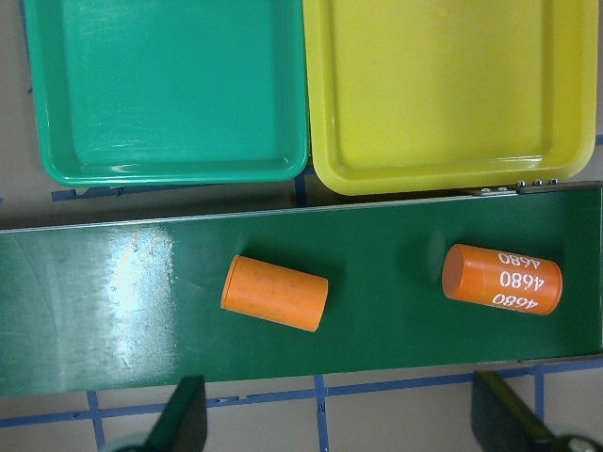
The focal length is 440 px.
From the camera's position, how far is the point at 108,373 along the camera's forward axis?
0.396 m

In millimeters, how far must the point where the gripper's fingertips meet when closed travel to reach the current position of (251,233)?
232

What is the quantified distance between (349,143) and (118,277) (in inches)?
9.73

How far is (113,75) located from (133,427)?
0.371 m

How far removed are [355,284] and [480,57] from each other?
25.0cm

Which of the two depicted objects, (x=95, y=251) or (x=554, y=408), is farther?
(x=554, y=408)

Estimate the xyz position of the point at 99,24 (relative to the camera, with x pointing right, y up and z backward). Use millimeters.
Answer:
(-194, 192, -414)

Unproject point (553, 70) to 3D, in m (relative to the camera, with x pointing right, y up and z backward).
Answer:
(0.240, 0.150, -0.419)

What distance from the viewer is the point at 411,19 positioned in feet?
1.362

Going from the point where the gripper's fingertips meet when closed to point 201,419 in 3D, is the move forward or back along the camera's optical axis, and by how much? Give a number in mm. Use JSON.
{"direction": "back", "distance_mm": 21}

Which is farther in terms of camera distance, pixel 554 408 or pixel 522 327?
pixel 554 408

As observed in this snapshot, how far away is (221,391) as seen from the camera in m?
0.471

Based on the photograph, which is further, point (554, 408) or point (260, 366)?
point (554, 408)

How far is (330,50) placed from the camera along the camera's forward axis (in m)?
0.415

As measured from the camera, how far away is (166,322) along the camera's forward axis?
39.0 centimetres

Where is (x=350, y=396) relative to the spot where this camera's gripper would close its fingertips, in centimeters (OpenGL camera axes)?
(3.9, -12.7, -31.3)

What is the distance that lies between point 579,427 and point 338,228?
368mm

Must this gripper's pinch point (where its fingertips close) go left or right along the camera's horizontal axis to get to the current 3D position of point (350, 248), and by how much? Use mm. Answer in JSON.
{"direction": "right", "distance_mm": 29}

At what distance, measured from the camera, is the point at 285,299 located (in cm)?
35.8

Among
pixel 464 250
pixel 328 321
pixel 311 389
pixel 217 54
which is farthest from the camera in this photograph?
pixel 311 389

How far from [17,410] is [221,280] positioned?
299 mm

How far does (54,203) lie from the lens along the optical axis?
1.449 ft

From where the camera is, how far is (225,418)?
47.7 centimetres

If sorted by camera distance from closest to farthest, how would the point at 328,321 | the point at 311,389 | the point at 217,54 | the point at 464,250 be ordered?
the point at 464,250 → the point at 328,321 → the point at 217,54 → the point at 311,389

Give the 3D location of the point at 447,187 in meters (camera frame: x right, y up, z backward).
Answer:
(0.135, 0.036, -0.411)

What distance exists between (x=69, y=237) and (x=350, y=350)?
26.5cm

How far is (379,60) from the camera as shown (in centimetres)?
42.0
